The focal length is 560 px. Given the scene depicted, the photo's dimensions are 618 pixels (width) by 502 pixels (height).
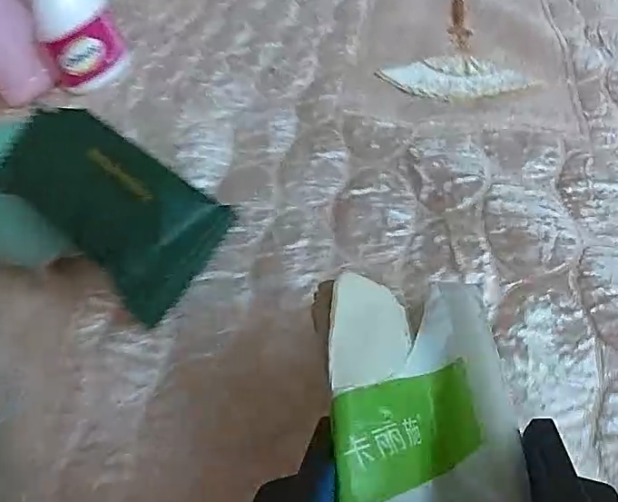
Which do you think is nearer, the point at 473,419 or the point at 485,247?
the point at 473,419

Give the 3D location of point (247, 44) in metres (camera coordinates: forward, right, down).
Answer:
(0.314, -0.040, -0.120)

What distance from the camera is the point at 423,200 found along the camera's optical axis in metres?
0.196

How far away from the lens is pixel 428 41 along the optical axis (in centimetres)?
26.8

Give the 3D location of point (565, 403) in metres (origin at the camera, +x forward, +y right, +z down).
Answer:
(0.135, 0.068, 0.041)

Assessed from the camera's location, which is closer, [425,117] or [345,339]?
[345,339]

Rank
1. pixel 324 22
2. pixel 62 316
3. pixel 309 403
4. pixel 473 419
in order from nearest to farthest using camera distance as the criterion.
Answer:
1. pixel 473 419
2. pixel 309 403
3. pixel 62 316
4. pixel 324 22

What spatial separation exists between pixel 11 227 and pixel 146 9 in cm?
27.4

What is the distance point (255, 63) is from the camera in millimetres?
295

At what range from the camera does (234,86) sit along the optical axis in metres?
0.284

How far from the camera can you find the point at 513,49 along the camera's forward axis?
0.809 ft

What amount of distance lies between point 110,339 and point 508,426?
14.6 centimetres

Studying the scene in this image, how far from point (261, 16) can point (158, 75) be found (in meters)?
0.075

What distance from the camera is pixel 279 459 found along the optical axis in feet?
0.489

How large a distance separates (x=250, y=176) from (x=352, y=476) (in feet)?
0.504

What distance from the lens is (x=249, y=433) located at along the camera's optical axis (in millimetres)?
157

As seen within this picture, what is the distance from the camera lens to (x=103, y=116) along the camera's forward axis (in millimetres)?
308

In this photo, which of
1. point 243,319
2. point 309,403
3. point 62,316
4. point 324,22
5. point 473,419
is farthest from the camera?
point 324,22

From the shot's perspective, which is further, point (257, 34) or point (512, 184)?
point (257, 34)

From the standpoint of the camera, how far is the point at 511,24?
0.262 meters

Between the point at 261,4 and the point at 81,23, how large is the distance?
12.0 centimetres

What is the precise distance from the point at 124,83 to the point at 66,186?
167mm

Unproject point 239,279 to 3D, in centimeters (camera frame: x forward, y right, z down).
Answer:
(19.6, -2.5, 1.0)
